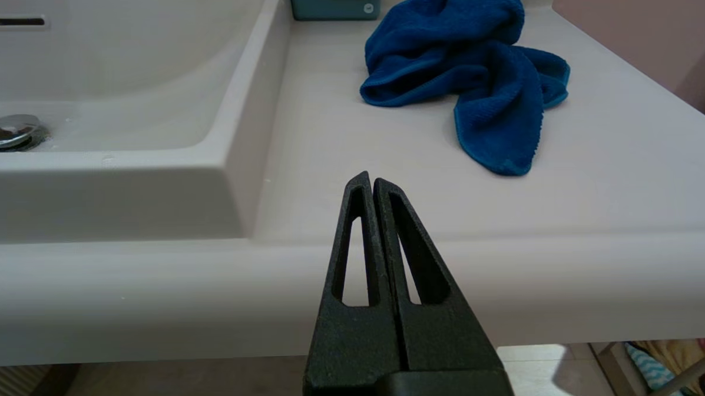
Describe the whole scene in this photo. A black gripper points toward a white counter with a sink basin set on the left. A crumpled blue cloth lies on the counter toward the back, near a pinkish wall. Part of a dark green object shows at the top edge, and the floor is visible below the counter.
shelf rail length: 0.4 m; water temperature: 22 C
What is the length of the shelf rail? 0.4 m
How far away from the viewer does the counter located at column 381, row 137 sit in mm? about 312 millimetres
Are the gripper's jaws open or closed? Closed
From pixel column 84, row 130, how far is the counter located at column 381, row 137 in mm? about 348 millimetres
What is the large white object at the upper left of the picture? It is a sink basin.
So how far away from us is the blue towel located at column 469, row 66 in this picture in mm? about 337 millimetres
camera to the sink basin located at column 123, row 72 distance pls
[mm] about 452 millimetres
